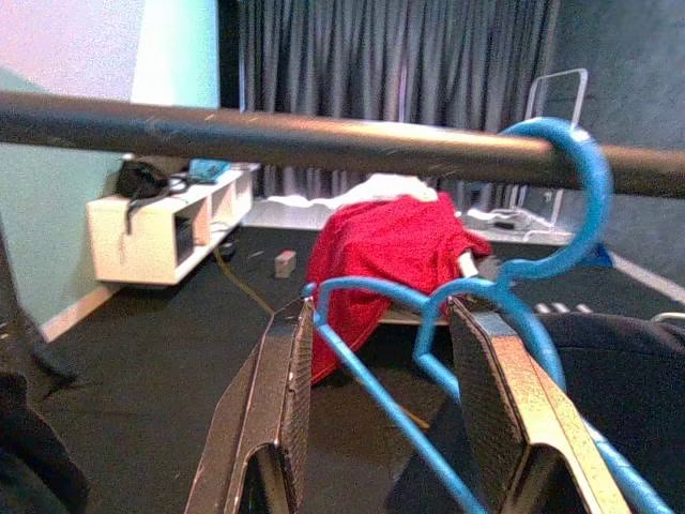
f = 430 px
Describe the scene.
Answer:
A blue hanger hooks over a horizontal metal bar, with two dark gripper jaws in front of the camera. Behind it is a room with a dark floor, a red cloth draped over something, and a low white shelf unit along the left wall. Long grey curtains hang at the back.
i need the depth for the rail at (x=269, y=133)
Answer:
0.143 metres
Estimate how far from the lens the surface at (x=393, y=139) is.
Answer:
0.145 metres
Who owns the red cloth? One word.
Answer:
Unknown
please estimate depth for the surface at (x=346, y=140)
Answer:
0.145 metres
